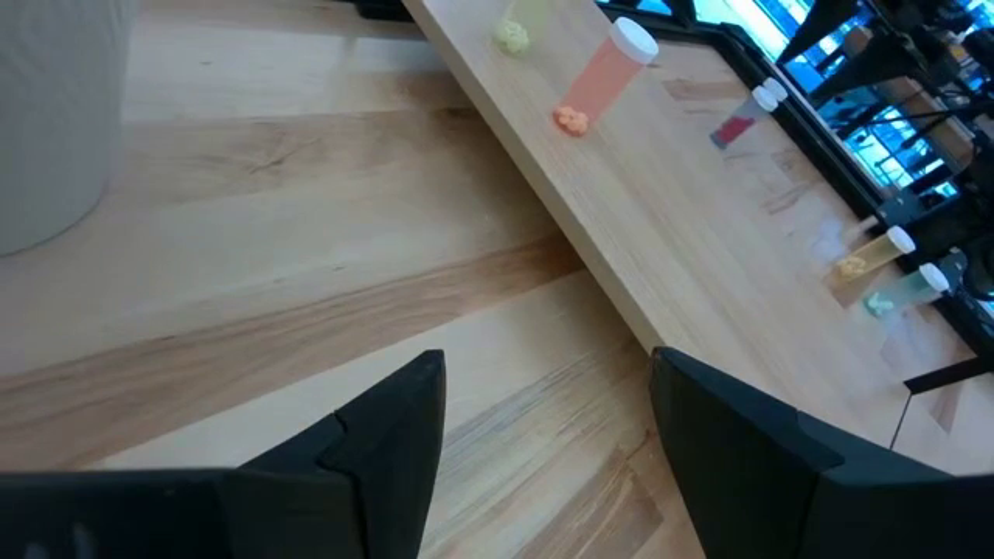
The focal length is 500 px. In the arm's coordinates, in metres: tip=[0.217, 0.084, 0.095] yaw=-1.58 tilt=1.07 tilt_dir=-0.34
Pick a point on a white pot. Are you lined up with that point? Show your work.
White pot: pixel (64, 36)
Going straight down, the gripper lands at: (377, 485)
Gap right in the picture ≈ -0.123 m
Gap up in the picture ≈ 0.078 m
Picture right, in the arm's axes = (cos(yaw), sin(yaw)) = (cos(-1.58), sin(-1.58)) = (-0.009, -1.000)
Picture up, in the arm's axes = (-sin(yaw), cos(yaw)) = (1.000, -0.009)
Move = gap right * picture right + gap up * picture up = -0.123 * (-0.009, -1.000) + 0.078 * (1.000, -0.009) = (0.079, 0.122) m
Goal = tip + move = (0.217, 0.084) + (0.079, 0.122) = (0.296, 0.206) m
Distance to move = sqrt(0.079^2 + 0.122^2) = 0.145 m
Lined up (within 0.02 m)? 0.145 >= 0.02, so no
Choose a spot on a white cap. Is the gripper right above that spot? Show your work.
White cap: pixel (632, 39)
Going straight down, the gripper lands at: (377, 485)
Gap right in the picture ≈ 0.063 m
Gap up in the picture ≈ 0.197 m
Picture right, in the arm's axes = (cos(yaw), sin(yaw)) = (cos(-1.58), sin(-1.58)) = (-0.009, -1.000)
Picture up, in the arm's axes = (-sin(yaw), cos(yaw)) = (1.000, -0.009)
Move = gap right * picture right + gap up * picture up = 0.063 * (-0.009, -1.000) + 0.197 * (1.000, -0.009) = (0.196, -0.065) m
Goal = tip + move = (0.217, 0.084) + (0.196, -0.065) = (0.413, 0.019) m
Distance to move = sqrt(0.196^2 + (-0.065)^2) = 0.206 m
Lined up (within 0.02 m)? 0.206 >= 0.02, so no
